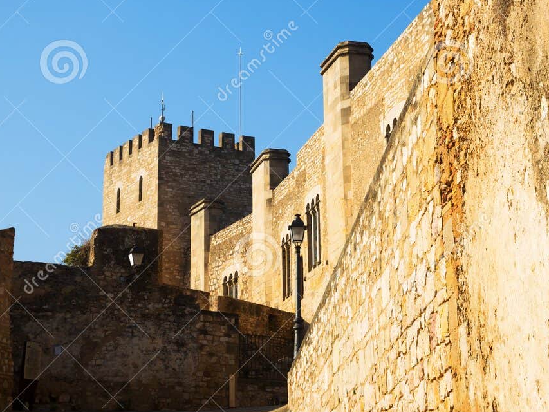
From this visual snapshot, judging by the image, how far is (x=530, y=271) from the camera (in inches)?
168

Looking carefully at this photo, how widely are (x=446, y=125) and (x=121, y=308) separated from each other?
13.5m

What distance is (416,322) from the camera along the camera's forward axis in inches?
260

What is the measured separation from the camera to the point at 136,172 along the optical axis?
151 feet

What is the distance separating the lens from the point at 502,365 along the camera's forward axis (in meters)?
4.67

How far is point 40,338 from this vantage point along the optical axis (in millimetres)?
17981

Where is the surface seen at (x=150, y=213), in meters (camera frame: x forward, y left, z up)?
(43.93, 5.15, -0.30)

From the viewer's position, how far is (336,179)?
23127 millimetres

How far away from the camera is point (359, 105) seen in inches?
877

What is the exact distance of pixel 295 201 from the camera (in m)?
27.0

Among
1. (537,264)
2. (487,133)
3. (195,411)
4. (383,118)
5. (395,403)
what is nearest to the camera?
(537,264)

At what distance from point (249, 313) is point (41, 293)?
4080mm

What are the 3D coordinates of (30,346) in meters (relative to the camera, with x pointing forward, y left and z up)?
(17.79, 4.07, -2.34)

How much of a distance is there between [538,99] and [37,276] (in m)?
15.0

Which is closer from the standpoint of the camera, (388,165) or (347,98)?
(388,165)

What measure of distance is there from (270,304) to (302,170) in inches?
165

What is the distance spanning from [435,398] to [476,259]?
1.17 metres

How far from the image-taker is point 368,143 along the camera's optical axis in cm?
2169

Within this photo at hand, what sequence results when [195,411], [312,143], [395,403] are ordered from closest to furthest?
[395,403] → [195,411] → [312,143]

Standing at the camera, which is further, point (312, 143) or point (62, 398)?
point (312, 143)

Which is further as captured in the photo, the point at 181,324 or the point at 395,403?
the point at 181,324

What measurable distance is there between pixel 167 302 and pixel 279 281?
9415 millimetres

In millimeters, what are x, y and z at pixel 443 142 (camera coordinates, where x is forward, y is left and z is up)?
(5984, -987, 369)
